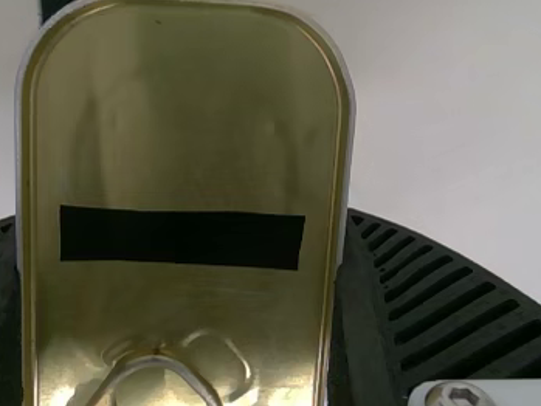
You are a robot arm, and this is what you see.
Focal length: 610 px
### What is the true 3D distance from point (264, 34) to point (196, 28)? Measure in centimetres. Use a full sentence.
Measured point to point, point (264, 34) and point (196, 28) are 1.1 centimetres apart.

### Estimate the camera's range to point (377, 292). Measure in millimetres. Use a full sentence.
Seen from the camera, point (377, 292) lies at a depth of 95 millimetres.

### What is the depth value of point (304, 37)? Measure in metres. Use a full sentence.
The range from the camera to point (304, 37) is 0.099 metres.

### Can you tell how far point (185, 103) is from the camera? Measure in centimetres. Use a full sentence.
The camera sees point (185, 103) at a depth of 9.8 centimetres.

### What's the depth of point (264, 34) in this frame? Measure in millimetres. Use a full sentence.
Point (264, 34) has a depth from the camera of 98 millimetres.

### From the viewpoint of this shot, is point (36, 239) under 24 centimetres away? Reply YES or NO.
YES

